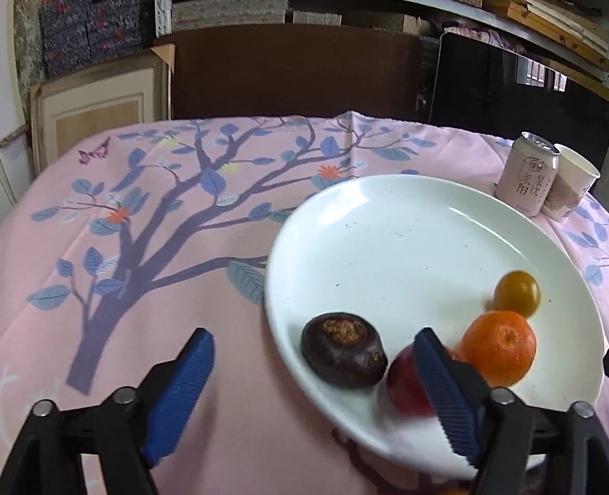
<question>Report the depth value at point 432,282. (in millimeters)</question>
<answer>Approximately 224 millimeters.</answer>
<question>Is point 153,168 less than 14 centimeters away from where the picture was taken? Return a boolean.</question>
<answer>False</answer>
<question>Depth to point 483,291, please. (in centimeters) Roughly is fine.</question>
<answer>Approximately 22 centimeters.</answer>
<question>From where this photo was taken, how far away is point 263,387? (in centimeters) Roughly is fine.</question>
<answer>Approximately 16 centimeters.</answer>
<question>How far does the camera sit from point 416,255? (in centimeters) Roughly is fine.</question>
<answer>Approximately 24 centimeters.</answer>
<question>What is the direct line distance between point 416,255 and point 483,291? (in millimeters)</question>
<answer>Approximately 63 millimeters.</answer>
